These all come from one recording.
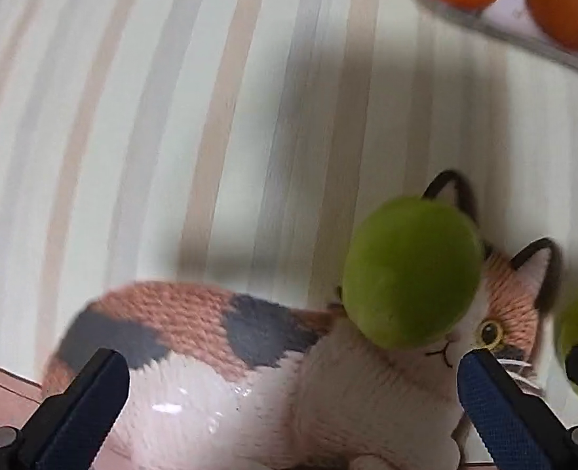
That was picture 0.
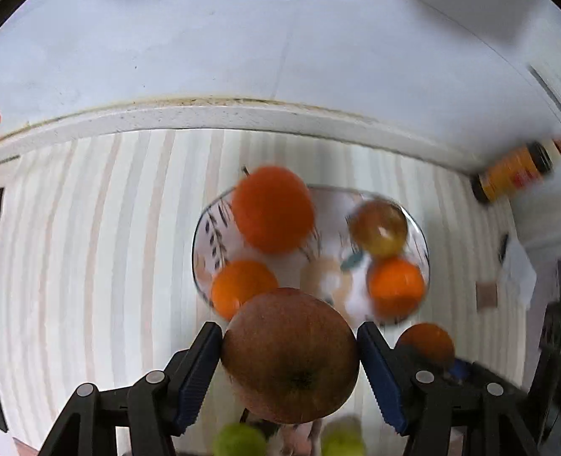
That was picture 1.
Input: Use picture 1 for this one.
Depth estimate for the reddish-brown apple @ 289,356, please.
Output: 89 mm
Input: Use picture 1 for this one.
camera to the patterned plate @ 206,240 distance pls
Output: 256 mm
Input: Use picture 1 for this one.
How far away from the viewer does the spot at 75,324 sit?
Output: 217 mm
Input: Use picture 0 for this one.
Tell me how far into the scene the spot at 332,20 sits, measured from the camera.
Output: 198 mm
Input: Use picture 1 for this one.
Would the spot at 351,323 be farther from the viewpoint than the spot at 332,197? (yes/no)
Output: no
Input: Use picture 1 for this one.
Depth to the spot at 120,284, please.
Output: 244 mm
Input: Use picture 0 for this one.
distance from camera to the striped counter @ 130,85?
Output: 197 mm
